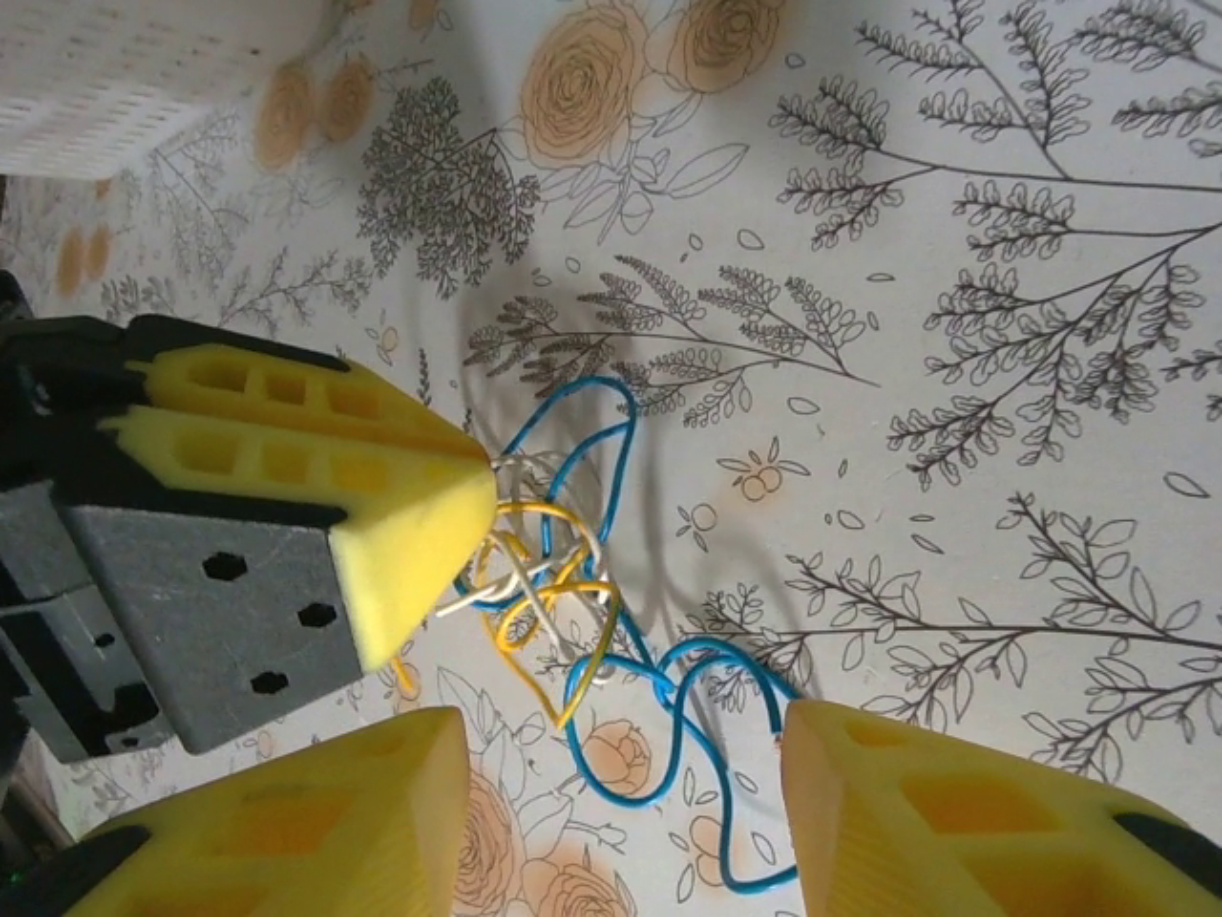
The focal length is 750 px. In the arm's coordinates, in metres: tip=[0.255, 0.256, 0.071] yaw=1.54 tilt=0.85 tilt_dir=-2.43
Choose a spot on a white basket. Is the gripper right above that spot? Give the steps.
White basket: at (104, 77)
Where the gripper would land: (813, 683)
Offset right in the image ≈ -0.213 m
Offset up in the image ≈ 0.188 m
Image right, in the arm's axes = (cos(yaw), sin(yaw)) = (cos(1.54), sin(1.54)) = (0.031, 1.000)
Image up, in the arm's axes = (-sin(yaw), cos(yaw)) = (-1.000, 0.031)
Move = offset right × image right + offset up × image up = -0.213 × (0.031, 1.000) + 0.188 × (-1.000, 0.031) = (-0.195, -0.207) m
Target = tip + move = (0.255, 0.256) + (-0.195, -0.207) = (0.060, 0.049) m
Length of the move = √((-0.195)² + (-0.207)²) = 0.284 m
Lined up (within 0.02 m)? 0.284 ≥ 0.02, so no
